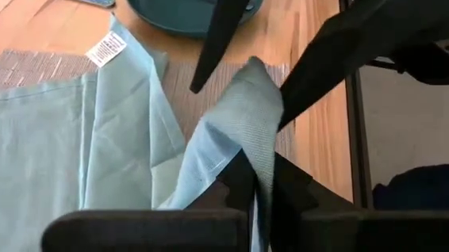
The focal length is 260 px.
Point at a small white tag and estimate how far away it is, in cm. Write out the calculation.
Location: (111, 46)
Edges: (93, 61), (120, 37)
Span in the image = √((120 - 93)² + (61 - 37)²) = 36 px
Real span ≈ 4.8 cm
Depth = focal length × real span / span in the image = 260 × 4.8 / 36 = 34.7 cm
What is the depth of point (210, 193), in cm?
6.5
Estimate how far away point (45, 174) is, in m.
0.255
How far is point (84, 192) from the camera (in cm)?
25.0
